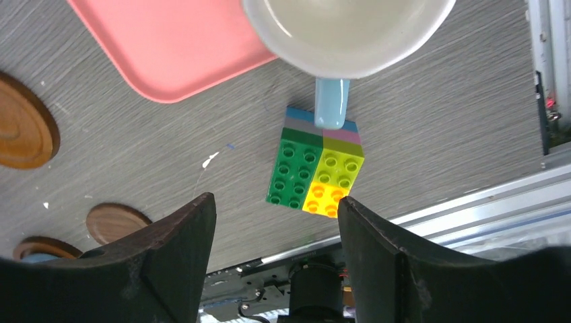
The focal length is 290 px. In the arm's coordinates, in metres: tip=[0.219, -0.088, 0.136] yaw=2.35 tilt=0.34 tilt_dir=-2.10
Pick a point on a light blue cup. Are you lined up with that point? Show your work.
Light blue cup: pixel (343, 33)
Spot straight below the gripper: (287, 133)
Gap right in the image ≈ 0.028 m
Gap up in the image ≈ 0.077 m
Image right, in the arm's axes = (cos(yaw), sin(yaw)) = (cos(2.35), sin(2.35)) = (-0.703, 0.711)
Image up, in the arm's axes = (-sin(yaw), cos(yaw)) = (-0.711, -0.703)
Move = gap right · image right + gap up · image up = 0.028 · (-0.703, 0.711) + 0.077 · (-0.711, -0.703) = (-0.074, -0.034) m
New position = tip + move = (0.219, -0.088) + (-0.074, -0.034) = (0.145, -0.122) m
Distance to move = √((-0.074)² + (-0.034)²) = 0.081 m
Lined up (within 0.02 m)? 0.081 ≥ 0.02, so no
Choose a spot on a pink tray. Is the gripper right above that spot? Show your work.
Pink tray: pixel (168, 47)
Spot straight below the gripper: (287, 133)
Gap right in the image ≈ -0.099 m
Gap up in the image ≈ 0.052 m
Image right, in the arm's axes = (cos(yaw), sin(yaw)) = (cos(2.35), sin(2.35)) = (-0.703, 0.711)
Image up, in the arm's axes = (-sin(yaw), cos(yaw)) = (-0.711, -0.703)
Move = gap right · image right + gap up · image up = -0.099 · (-0.703, 0.711) + 0.052 · (-0.711, -0.703) = (0.033, -0.107) m
New position = tip + move = (0.219, -0.088) + (0.033, -0.107) = (0.252, -0.195) m
Distance to move = √(0.033² + (-0.107)²) = 0.112 m
Lined up (within 0.02 m)? 0.112 ≥ 0.02, so no
